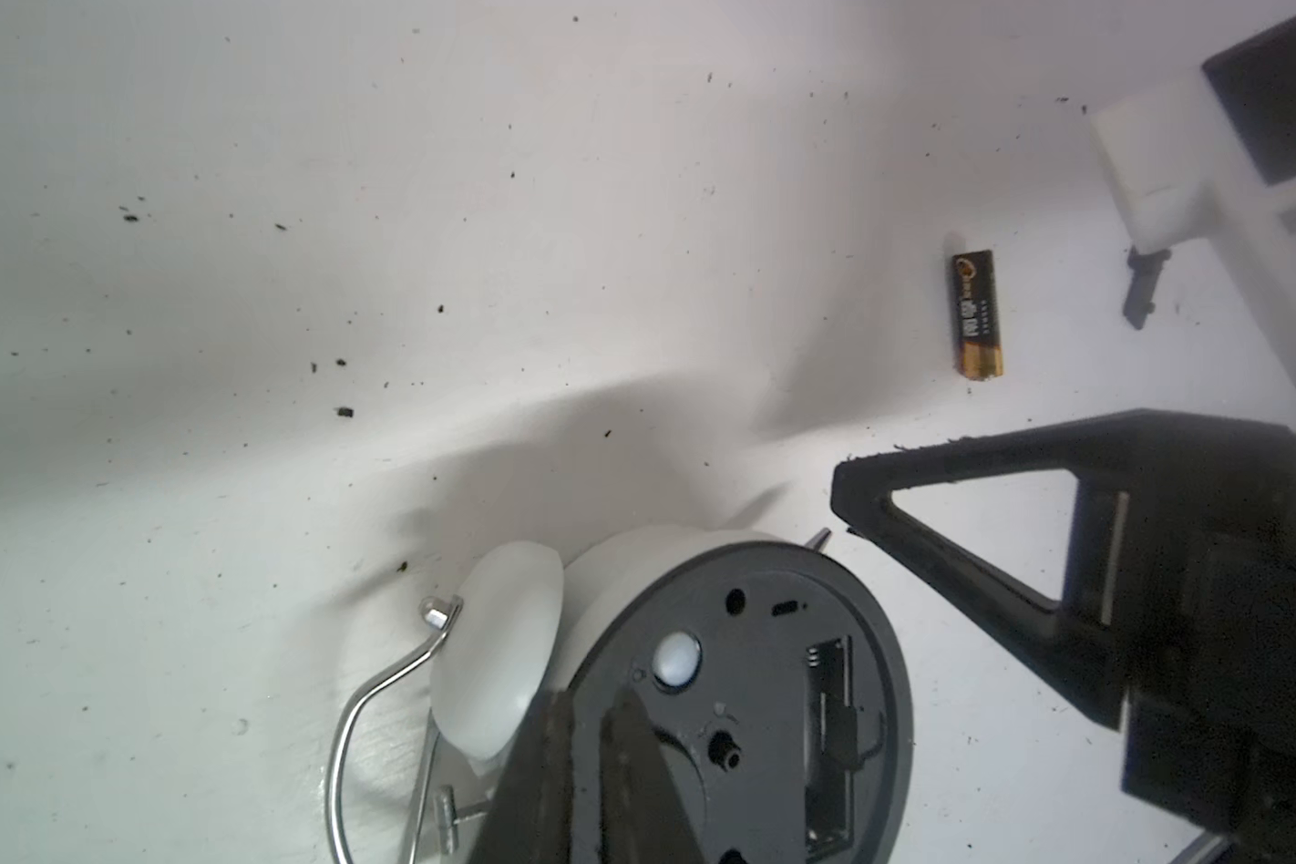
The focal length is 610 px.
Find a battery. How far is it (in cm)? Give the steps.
Pixel: (969, 270)
Edges: (970, 252), (980, 379)
Apparent span = √((980 - 970)² + (379 - 252)²) = 127 px
True span ≈ 4.9 cm
Distance from the camera = focal length · true span / apparent span = 610 · 4.9 / 127 = 23.5 cm
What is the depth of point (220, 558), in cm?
15.7
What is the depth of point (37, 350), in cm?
14.2
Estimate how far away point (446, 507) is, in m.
0.178
